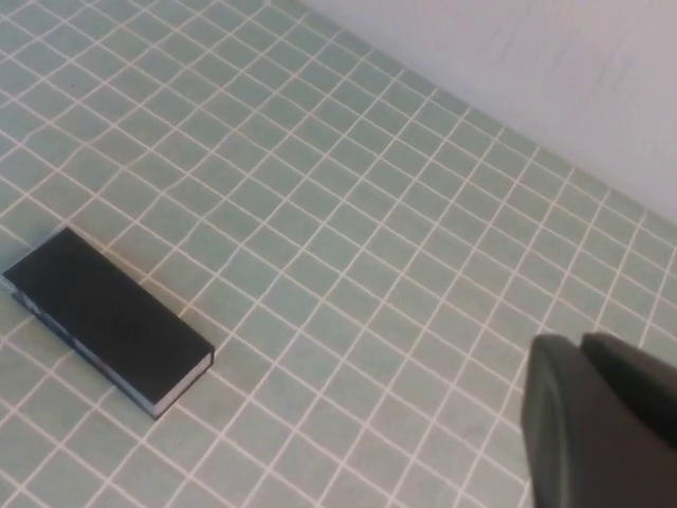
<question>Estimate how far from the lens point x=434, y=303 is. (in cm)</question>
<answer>64.2</answer>
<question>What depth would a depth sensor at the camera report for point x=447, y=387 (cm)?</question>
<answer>59.4</answer>
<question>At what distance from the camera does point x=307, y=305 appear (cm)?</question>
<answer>61.6</answer>
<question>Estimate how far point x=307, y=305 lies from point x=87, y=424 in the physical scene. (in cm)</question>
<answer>21.7</answer>
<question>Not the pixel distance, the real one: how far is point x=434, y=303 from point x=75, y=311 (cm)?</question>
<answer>33.1</answer>
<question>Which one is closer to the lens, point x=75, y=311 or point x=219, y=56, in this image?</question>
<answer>point x=75, y=311</answer>
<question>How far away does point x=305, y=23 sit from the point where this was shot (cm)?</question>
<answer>83.4</answer>
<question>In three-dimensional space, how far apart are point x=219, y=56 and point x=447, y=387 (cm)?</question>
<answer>47.7</answer>
